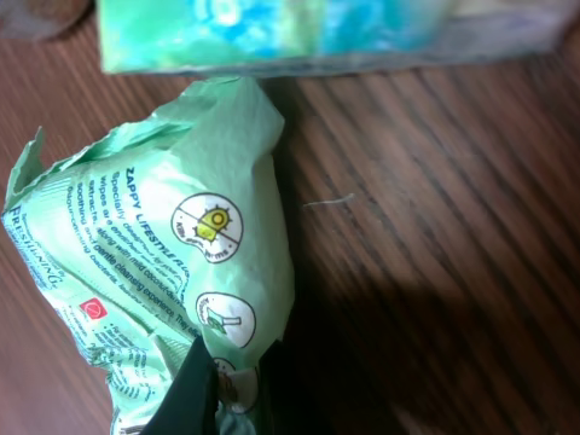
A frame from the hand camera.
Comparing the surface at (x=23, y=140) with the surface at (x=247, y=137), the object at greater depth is the surface at (x=23, y=140).
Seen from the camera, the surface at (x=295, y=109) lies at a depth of nine centimetres.
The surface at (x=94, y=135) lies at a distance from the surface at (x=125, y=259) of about six centimetres.
